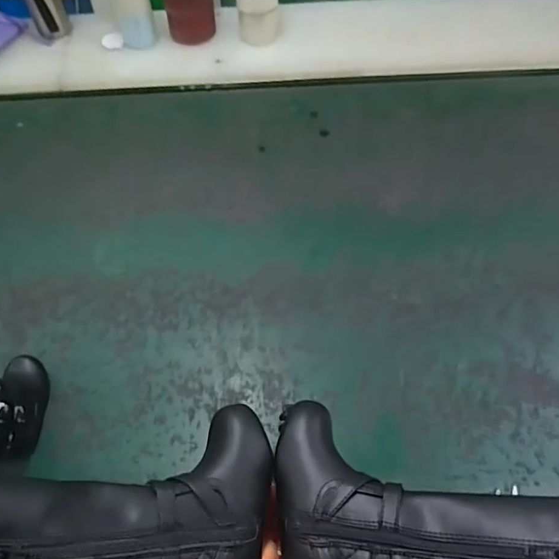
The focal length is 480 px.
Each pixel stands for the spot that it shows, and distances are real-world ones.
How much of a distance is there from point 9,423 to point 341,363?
0.450 metres

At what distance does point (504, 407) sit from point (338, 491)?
1.479 ft

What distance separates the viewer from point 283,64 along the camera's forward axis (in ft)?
3.578

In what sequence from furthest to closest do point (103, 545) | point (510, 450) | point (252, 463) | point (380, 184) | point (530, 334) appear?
point (380, 184), point (530, 334), point (510, 450), point (252, 463), point (103, 545)

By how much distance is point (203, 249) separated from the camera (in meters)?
0.828

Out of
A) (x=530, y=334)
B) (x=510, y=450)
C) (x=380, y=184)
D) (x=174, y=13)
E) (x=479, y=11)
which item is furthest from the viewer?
(x=479, y=11)

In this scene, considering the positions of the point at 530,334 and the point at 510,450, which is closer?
the point at 510,450

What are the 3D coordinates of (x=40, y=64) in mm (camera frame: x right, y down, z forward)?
(-507, -449, 1035)

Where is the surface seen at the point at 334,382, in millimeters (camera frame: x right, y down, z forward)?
(77, 149, 672)

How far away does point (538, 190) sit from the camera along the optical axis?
0.969m

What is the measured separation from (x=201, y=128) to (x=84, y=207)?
0.289 metres

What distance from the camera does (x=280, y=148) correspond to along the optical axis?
3.207ft

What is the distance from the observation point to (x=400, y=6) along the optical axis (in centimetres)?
122.0

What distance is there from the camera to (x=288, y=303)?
74.9 cm

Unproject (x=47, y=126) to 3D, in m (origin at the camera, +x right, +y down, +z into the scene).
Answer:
(-0.498, -0.323, 1.032)

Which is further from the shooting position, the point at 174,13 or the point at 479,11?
the point at 479,11

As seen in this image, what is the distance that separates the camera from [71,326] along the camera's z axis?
0.726 metres

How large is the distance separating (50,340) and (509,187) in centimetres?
86.7

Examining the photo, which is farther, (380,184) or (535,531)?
(380,184)

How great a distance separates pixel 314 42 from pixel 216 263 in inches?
24.38

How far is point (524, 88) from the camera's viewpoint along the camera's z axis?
1087mm

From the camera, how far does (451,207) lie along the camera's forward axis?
0.899 m

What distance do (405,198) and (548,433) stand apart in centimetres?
45.4
